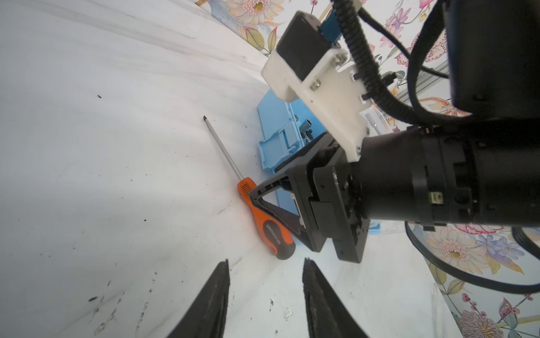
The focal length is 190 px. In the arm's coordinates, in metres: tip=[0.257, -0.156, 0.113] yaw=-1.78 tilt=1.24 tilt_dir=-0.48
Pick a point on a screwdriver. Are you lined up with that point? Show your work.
Screwdriver: at (276, 236)
Going straight down, the gripper lands at: (187, 296)
Gap right in the image ≈ 0.078 m
Gap up in the image ≈ 0.056 m
Image right, in the arm's axes = (cos(yaw), sin(yaw)) = (cos(-1.78), sin(-1.78)) = (-0.208, -0.978)
Image up, in the arm's axes = (-sin(yaw), cos(yaw)) = (0.978, -0.208)
Move = gap right * image right + gap up * image up = 0.078 * (-0.208, -0.978) + 0.056 * (0.978, -0.208) = (0.039, -0.088) m
Target = tip + move = (0.257, -0.156) + (0.039, -0.088) = (0.296, -0.244) m
Length of the move = sqrt(0.039^2 + (-0.088)^2) = 0.096 m
Lined up (within 0.02 m)? 0.096 >= 0.02, so no
